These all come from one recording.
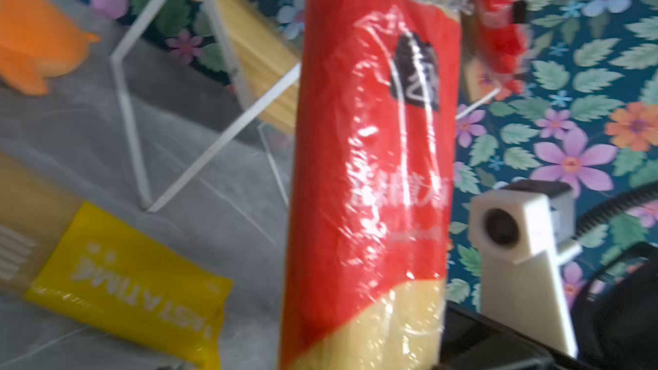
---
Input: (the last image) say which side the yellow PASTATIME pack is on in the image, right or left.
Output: Left.
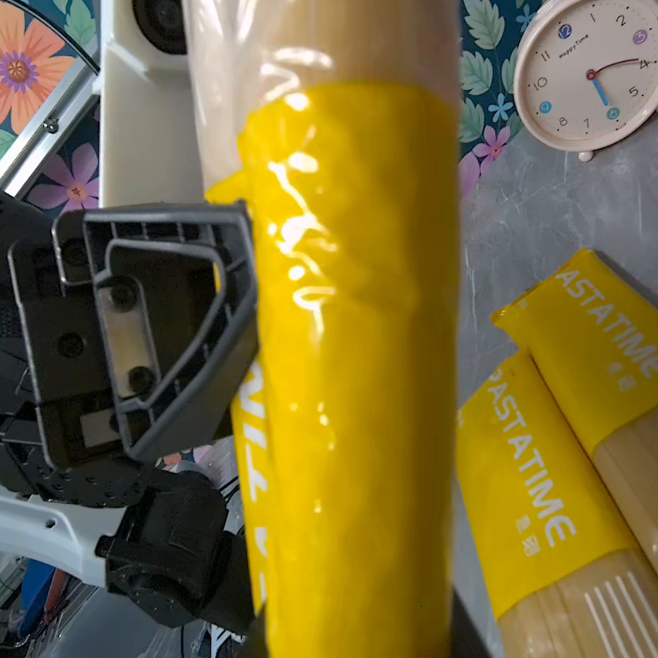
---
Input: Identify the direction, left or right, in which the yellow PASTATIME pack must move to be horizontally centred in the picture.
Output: Left.
